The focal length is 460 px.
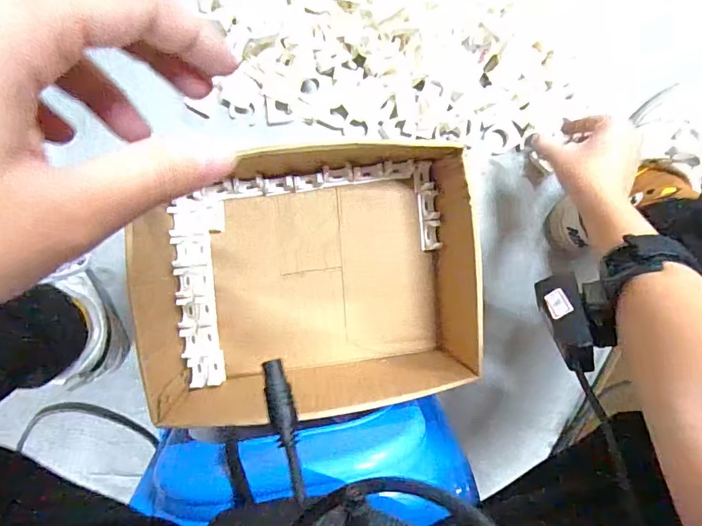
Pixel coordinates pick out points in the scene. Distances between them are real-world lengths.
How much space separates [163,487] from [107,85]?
0.338m

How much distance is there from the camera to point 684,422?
220 mm

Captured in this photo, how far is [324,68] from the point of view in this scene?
0.487 m

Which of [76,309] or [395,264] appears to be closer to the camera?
[76,309]

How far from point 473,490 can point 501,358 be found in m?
0.202

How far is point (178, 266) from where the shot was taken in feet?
1.582

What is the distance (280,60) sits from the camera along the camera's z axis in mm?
478

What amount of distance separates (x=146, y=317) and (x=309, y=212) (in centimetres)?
20.3

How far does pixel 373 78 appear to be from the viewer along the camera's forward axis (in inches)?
19.48

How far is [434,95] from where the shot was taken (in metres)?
0.494

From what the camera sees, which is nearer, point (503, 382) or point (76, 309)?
point (76, 309)

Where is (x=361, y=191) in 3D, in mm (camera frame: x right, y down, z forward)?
(11, -80, 516)

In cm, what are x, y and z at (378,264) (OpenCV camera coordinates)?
(3.1, 0.1, 52.7)

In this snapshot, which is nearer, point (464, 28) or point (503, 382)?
point (464, 28)

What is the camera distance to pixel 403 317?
52.9 cm

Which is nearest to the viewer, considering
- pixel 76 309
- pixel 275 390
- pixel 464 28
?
pixel 275 390

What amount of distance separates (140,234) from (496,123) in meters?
0.387

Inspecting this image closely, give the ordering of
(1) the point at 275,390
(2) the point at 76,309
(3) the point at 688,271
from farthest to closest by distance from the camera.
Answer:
1. (2) the point at 76,309
2. (3) the point at 688,271
3. (1) the point at 275,390

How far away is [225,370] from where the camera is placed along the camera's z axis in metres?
0.508

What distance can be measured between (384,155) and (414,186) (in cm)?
5.6

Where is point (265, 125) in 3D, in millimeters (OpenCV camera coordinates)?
(-94, -151, 506)

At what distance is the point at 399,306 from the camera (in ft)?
1.737

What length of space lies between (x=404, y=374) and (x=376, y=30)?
36.3 cm
